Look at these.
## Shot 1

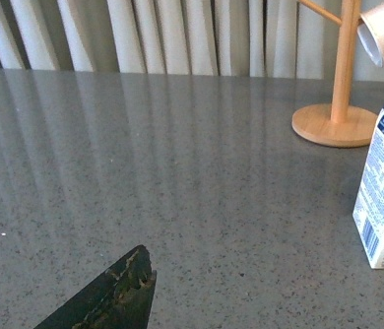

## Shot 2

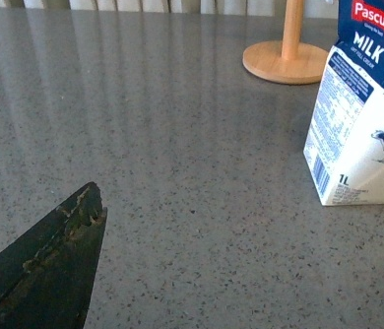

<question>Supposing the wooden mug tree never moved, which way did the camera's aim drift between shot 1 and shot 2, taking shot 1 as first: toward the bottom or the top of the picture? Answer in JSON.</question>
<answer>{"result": "the bottom"}</answer>
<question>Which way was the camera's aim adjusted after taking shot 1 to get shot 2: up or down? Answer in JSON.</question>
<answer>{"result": "down"}</answer>
